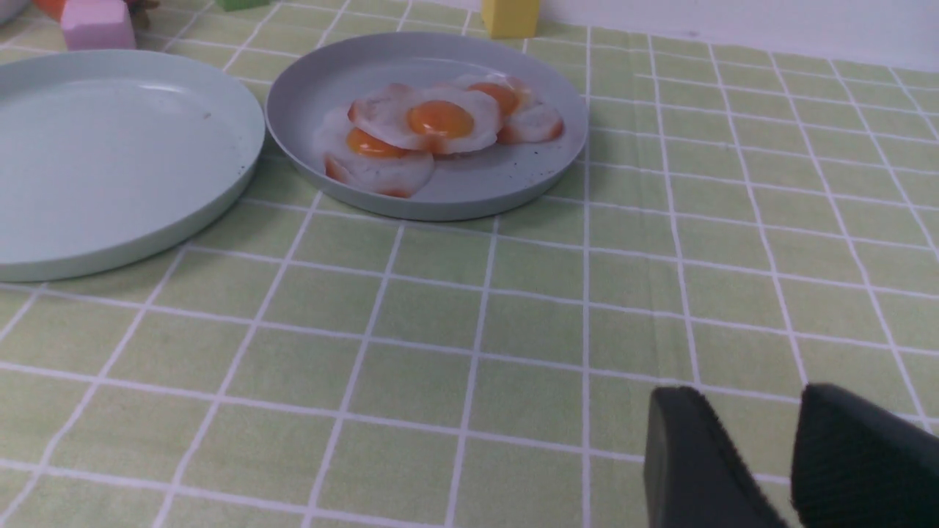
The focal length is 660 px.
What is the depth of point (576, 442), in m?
0.26
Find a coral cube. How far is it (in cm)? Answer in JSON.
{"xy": [106, 23], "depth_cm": 39.6}
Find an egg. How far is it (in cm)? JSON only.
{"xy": [367, 163], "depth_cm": 36.3}
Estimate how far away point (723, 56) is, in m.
0.52
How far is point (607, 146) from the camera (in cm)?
41.1
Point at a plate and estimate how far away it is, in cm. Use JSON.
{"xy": [484, 184], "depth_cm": 36.7}
